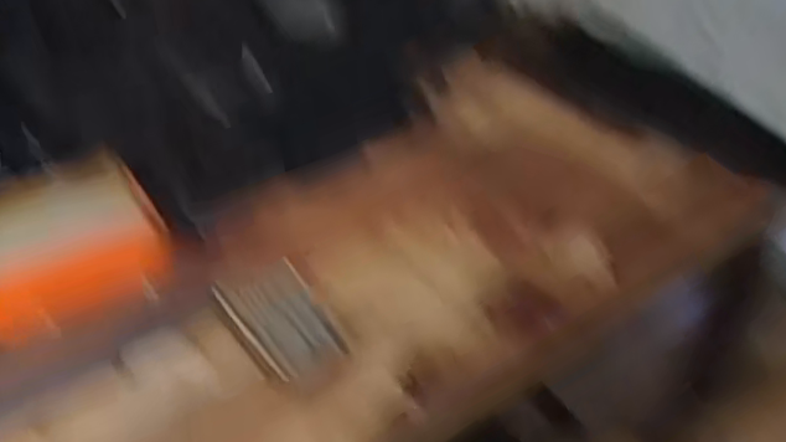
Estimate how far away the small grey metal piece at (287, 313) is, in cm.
54.5
